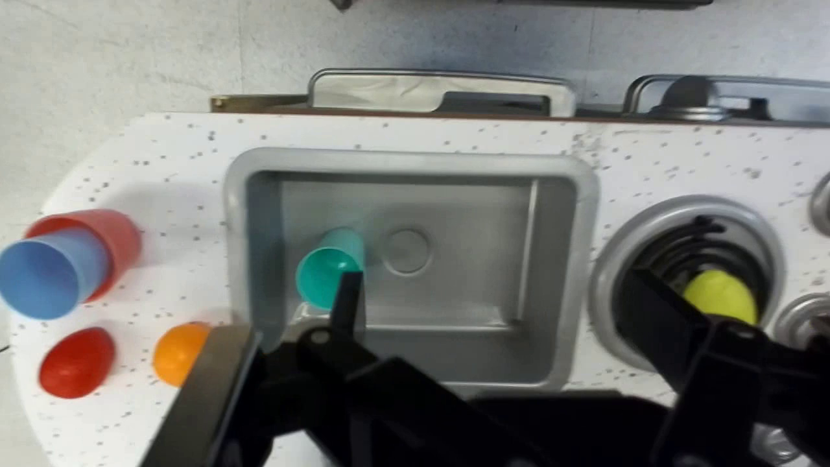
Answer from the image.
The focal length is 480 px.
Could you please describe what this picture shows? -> A toy kitchen counter seen from above, with a grey sink holding a teal cup, other colourful cups and rounded objects on the speckled white top, and dark gripper parts at the bottom edge.
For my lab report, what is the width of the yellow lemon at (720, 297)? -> 28mm
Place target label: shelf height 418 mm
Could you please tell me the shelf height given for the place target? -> The shelf height given is 418 mm.
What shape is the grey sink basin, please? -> A rectangle with rounded corners
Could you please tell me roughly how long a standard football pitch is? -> A standard football pitch is roughly 105 metres long.
